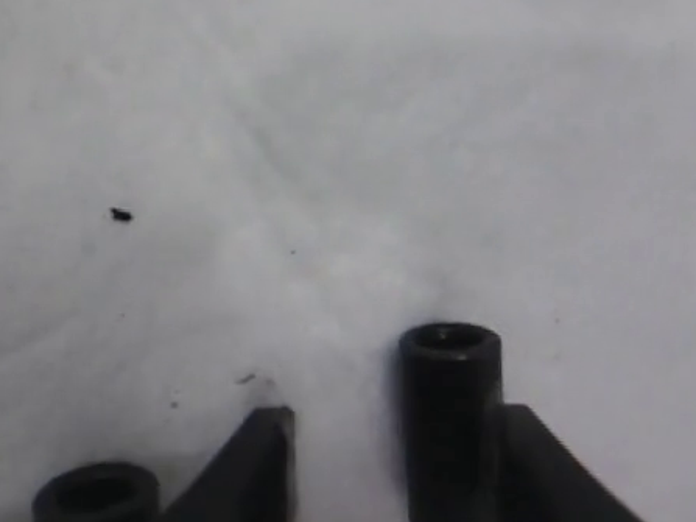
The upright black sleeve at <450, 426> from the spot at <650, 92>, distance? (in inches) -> 2.8 inches
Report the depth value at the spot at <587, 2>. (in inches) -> 5.1 inches
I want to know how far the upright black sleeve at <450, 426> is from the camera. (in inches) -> 5.1 inches
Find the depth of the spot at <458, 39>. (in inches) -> 4.9 inches
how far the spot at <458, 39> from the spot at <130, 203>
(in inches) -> 2.3 inches
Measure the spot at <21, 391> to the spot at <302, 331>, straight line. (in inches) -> 1.7 inches
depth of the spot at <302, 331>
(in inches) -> 5.1 inches
